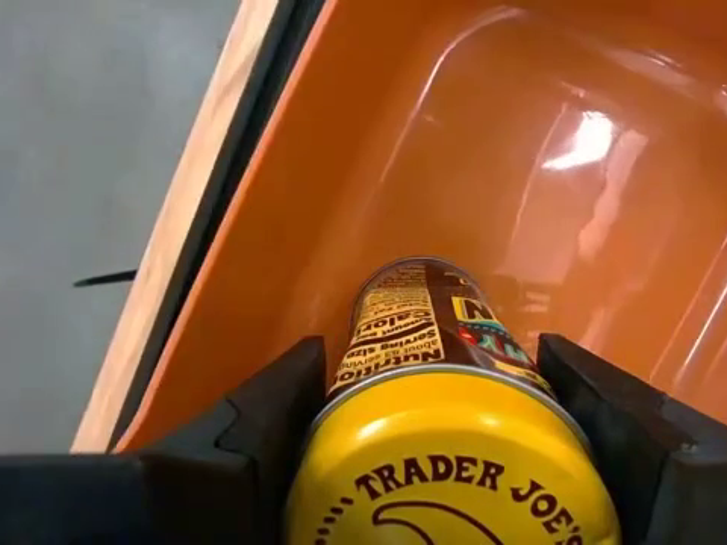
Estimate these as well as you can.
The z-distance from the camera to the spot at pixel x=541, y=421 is 6.5 cm.
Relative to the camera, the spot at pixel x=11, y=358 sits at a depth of 106.1 cm.
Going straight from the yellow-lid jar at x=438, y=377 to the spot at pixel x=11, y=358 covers 125.6 cm.
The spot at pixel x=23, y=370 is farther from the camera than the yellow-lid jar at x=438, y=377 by 98.8 cm.
